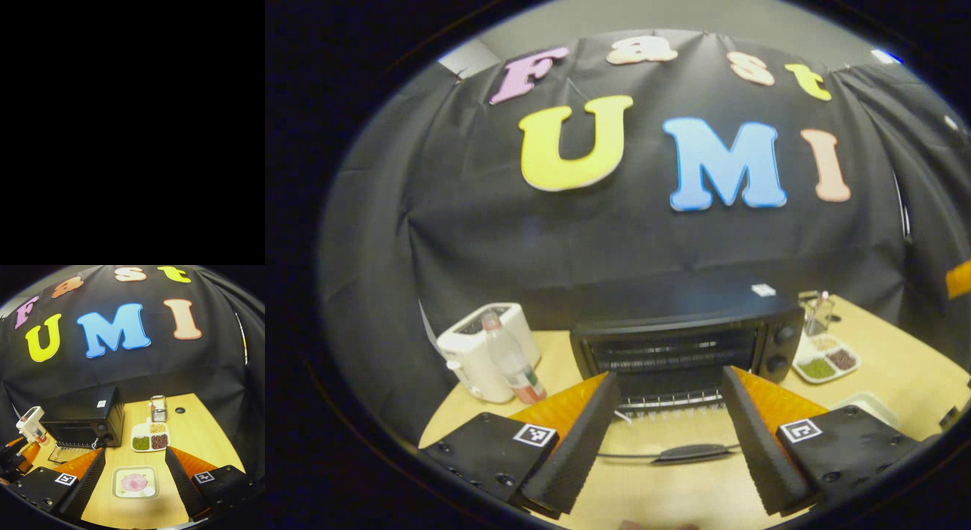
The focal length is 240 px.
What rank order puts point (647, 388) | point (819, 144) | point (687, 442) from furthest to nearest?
point (819, 144) > point (647, 388) > point (687, 442)

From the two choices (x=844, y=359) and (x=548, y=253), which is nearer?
(x=844, y=359)

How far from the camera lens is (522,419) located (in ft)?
0.265

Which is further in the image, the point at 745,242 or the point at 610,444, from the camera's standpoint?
the point at 745,242

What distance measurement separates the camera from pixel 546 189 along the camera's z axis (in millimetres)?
609

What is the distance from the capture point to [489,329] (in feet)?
1.096

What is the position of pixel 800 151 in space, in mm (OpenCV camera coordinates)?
(566, -438, 506)

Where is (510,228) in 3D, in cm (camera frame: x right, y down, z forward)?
(-32.4, -12.4, 64.5)

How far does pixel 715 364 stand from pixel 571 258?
1.558 feet

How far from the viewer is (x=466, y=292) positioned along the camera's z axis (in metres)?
0.721

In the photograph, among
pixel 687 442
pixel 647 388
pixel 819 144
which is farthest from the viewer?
pixel 819 144

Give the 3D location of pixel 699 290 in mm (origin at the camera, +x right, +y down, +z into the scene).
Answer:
(146, 54, 405)

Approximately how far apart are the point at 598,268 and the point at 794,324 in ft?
1.658

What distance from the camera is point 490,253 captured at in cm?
67.2

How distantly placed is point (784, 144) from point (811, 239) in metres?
0.367

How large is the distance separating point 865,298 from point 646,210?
3.258ft

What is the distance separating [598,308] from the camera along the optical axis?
0.395m

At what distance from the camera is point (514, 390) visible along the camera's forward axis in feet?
1.106

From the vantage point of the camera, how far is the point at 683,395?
32.8cm

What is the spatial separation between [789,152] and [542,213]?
2.572 feet

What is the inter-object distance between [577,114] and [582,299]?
0.643 meters

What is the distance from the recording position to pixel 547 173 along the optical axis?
601mm
